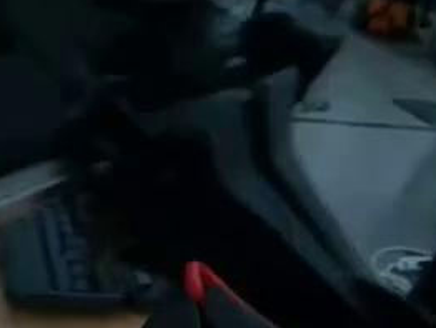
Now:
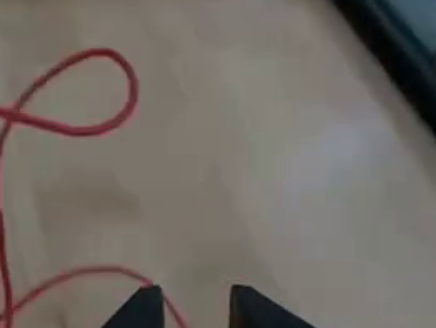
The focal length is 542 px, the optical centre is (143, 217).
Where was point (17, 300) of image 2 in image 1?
out of view
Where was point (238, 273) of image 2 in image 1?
out of view
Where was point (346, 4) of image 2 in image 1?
out of view
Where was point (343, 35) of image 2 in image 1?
out of view
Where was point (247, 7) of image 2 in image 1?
out of view
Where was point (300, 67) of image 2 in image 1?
out of view
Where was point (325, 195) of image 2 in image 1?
out of view
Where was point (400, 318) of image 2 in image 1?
out of view
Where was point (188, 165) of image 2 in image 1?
out of view
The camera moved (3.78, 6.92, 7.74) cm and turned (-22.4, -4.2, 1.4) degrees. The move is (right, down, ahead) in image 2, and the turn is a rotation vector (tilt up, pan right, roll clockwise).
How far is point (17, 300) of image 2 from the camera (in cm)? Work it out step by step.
Same point in image 1: out of view, so can't triangulate
Estimated depth ≈ 20.2 cm
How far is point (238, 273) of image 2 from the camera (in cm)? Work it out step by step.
Same point in image 1: out of view, so can't triangulate
Estimated depth ≈ 22.4 cm
